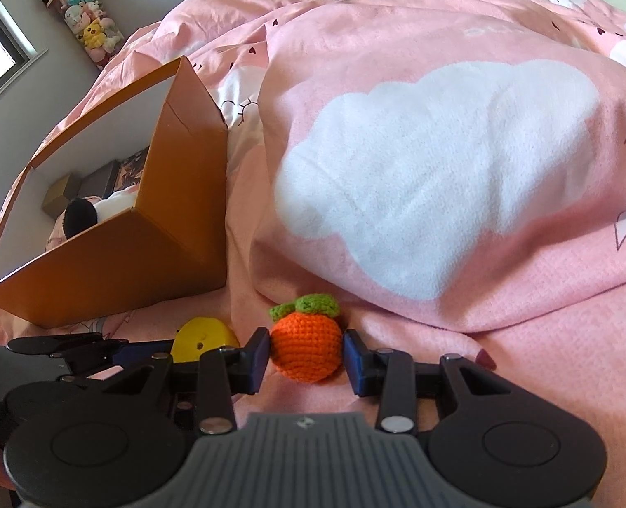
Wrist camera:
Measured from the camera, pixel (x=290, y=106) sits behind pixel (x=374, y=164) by 60 millimeters.
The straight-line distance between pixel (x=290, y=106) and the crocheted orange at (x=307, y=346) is 151 millimeters.
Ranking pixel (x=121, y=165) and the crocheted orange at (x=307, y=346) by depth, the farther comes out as pixel (x=121, y=165).
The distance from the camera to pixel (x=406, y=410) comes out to 61 millimeters.
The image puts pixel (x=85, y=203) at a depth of 198 millimeters.
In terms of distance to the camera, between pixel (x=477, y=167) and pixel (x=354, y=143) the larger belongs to pixel (x=354, y=143).
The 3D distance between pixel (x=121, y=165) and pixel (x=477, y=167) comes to 403 millimeters.
